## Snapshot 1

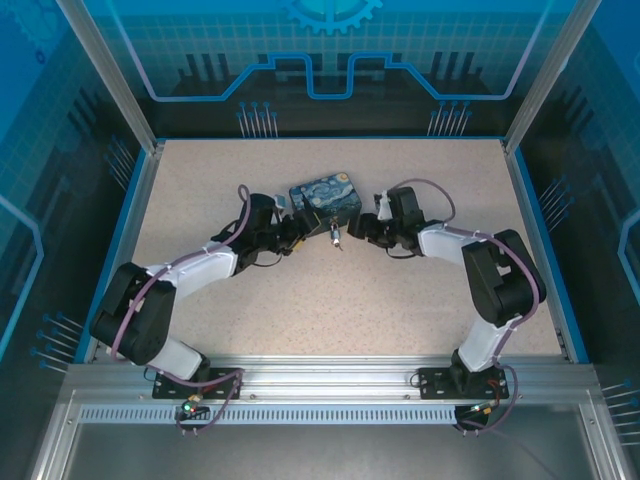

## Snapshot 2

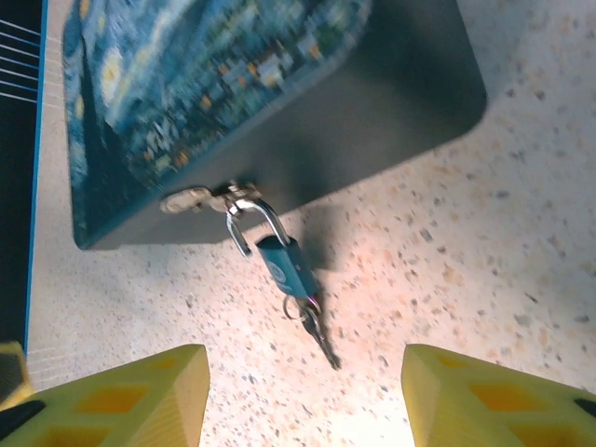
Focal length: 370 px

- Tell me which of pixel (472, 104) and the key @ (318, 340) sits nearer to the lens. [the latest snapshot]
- pixel (472, 104)
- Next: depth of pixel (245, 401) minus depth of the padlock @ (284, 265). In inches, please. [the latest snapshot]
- 2.0 inches
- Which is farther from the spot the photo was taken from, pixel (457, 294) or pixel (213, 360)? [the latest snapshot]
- pixel (213, 360)
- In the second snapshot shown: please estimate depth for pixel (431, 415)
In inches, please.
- 2.9 inches
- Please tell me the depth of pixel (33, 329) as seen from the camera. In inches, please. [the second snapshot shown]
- 21.2 inches
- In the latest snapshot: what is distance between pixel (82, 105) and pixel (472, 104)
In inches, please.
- 6.5 inches
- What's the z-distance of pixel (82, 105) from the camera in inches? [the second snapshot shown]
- 6.6 inches
